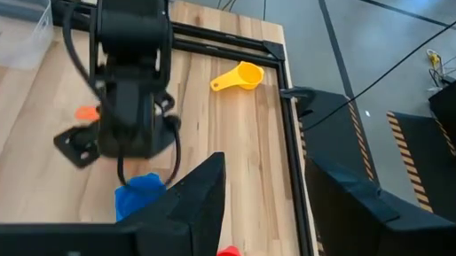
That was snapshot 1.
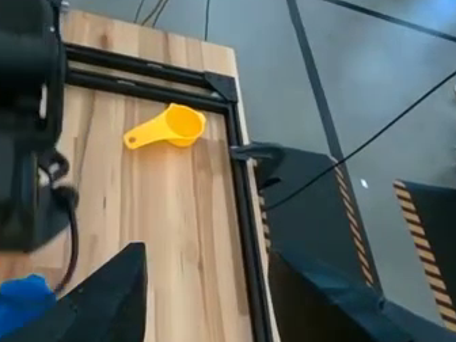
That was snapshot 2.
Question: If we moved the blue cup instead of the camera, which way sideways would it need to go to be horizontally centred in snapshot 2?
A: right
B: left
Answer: A

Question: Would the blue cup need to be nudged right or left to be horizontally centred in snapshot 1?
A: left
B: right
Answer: B

